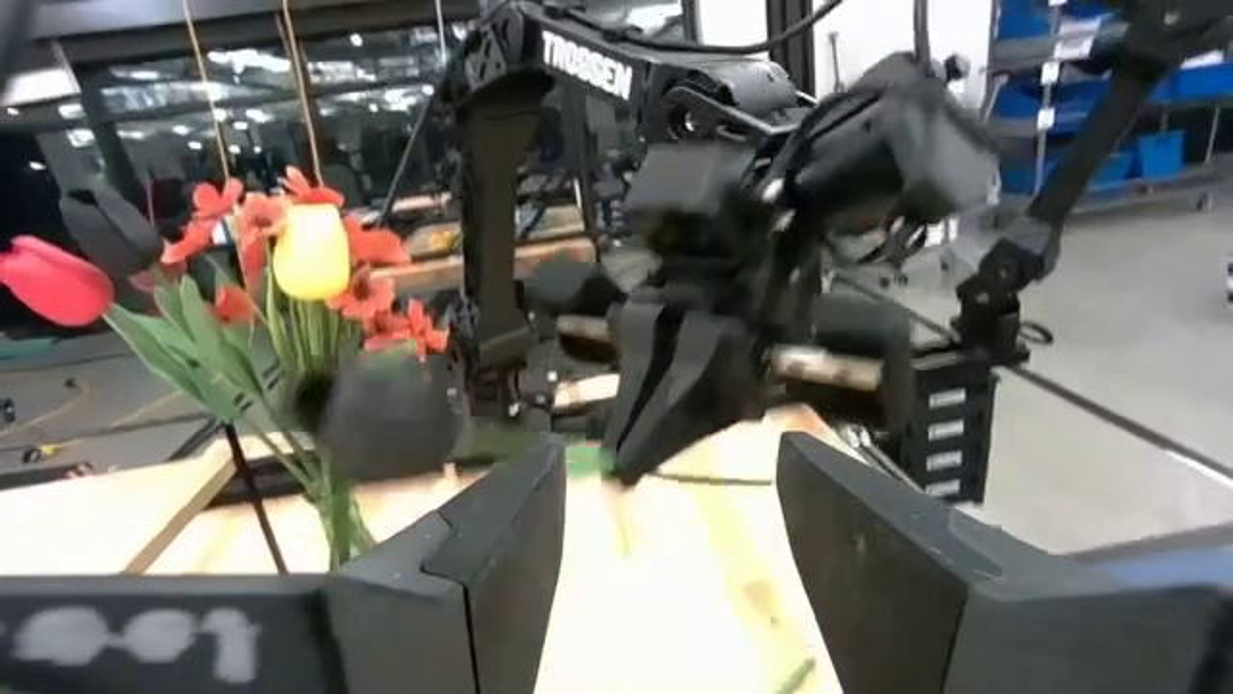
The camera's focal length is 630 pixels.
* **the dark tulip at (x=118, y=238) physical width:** 3.3 cm
